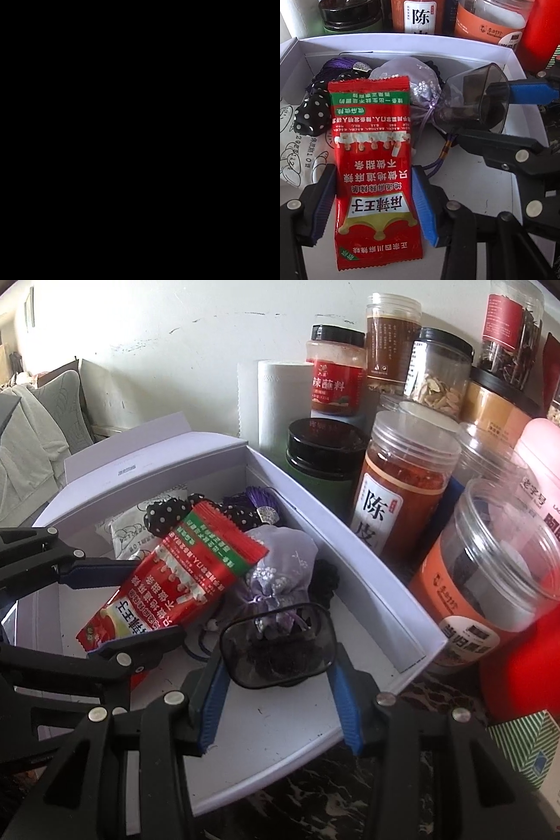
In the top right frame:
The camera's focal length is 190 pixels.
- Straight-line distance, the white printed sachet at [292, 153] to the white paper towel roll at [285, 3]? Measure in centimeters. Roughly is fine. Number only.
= 17
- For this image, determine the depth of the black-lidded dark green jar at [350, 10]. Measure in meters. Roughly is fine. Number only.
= 0.15
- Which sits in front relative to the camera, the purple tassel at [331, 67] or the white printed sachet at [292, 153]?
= white printed sachet
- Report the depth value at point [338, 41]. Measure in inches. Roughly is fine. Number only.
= 6
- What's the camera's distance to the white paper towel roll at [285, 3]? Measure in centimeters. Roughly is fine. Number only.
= 13
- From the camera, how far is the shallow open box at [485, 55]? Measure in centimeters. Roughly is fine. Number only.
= 16
